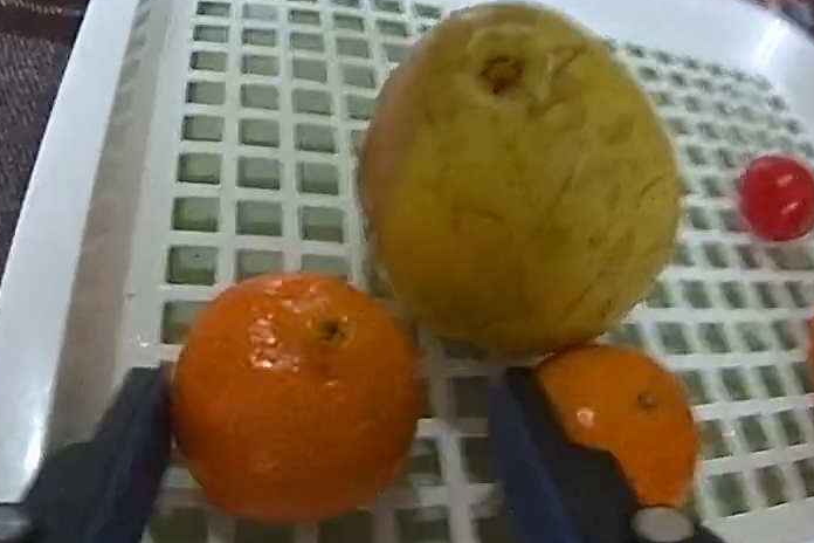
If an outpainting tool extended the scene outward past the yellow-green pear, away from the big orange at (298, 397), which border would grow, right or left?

right

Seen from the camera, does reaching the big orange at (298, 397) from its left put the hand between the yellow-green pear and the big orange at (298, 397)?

no

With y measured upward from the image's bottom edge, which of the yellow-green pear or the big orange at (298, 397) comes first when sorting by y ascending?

the big orange

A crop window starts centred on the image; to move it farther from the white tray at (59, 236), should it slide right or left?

right

